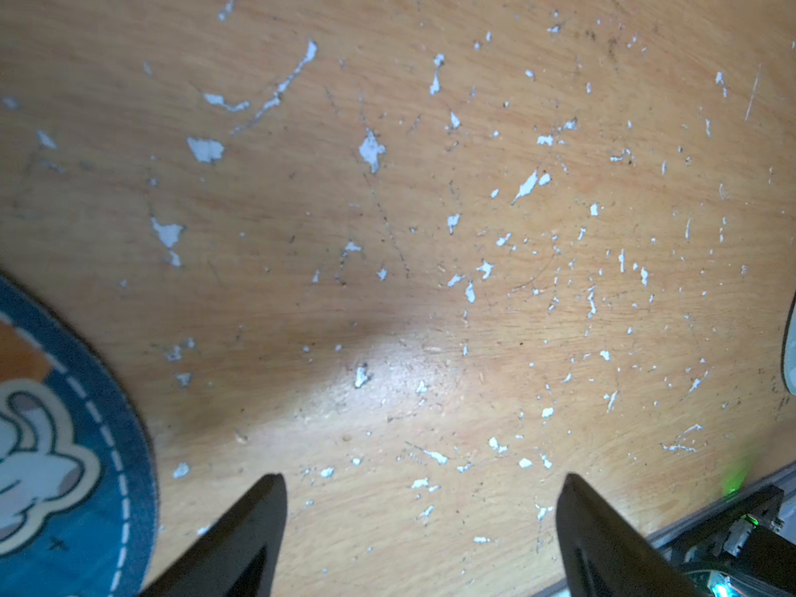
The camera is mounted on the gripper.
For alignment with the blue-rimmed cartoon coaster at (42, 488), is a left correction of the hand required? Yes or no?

Yes.

